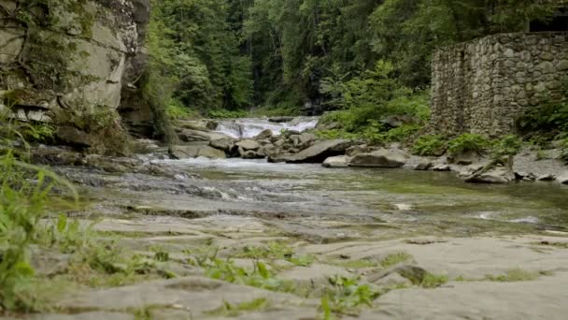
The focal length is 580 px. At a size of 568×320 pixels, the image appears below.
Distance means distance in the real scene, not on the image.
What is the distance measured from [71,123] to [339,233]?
804 centimetres

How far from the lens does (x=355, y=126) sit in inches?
969

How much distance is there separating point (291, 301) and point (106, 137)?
11.3 meters

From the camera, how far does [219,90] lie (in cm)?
5106

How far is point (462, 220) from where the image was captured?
279 inches

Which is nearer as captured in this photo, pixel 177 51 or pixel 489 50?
pixel 489 50

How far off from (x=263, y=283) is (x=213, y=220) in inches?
129

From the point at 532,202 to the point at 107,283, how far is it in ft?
26.8

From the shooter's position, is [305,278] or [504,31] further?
[504,31]

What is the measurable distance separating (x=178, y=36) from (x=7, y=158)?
44.9 meters

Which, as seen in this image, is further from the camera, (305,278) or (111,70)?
(111,70)

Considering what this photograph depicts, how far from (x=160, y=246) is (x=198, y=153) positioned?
54.7 ft

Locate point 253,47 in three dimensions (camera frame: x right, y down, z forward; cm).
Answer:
(-327, -1214, 6247)

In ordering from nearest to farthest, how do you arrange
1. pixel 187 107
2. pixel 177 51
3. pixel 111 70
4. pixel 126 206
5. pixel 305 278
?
pixel 305 278
pixel 126 206
pixel 111 70
pixel 177 51
pixel 187 107

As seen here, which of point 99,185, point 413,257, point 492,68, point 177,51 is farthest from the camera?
point 177,51

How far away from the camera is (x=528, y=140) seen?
15.3m

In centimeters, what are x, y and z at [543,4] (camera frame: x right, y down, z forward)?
(782, -469, 1748)

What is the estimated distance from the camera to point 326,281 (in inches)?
105

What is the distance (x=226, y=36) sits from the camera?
56.1 m

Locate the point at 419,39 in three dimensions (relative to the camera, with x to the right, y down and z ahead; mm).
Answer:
(5840, -5158, 24891)

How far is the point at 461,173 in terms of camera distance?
13328mm

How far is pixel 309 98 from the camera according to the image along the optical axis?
47.7m

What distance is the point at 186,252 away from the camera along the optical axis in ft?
10.2
